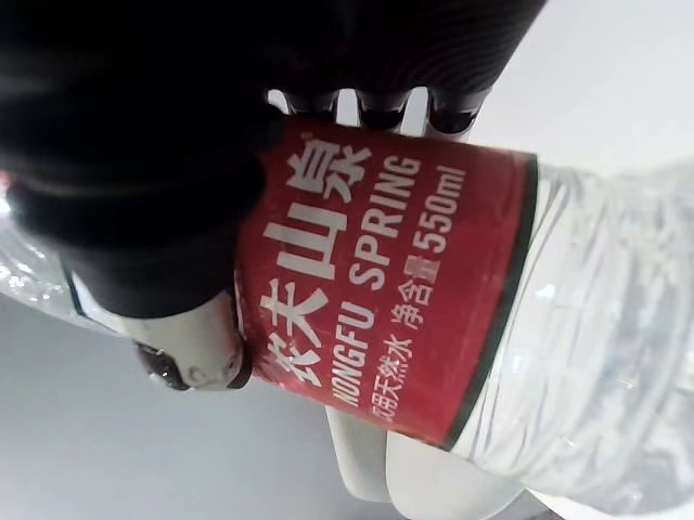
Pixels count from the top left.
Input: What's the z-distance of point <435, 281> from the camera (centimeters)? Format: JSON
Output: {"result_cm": 6.9}
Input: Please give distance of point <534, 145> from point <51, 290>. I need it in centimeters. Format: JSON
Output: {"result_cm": 38.8}
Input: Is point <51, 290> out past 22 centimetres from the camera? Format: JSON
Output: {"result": false}
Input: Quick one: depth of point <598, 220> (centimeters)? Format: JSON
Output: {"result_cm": 6.4}
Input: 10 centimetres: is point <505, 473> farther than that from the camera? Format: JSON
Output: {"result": false}
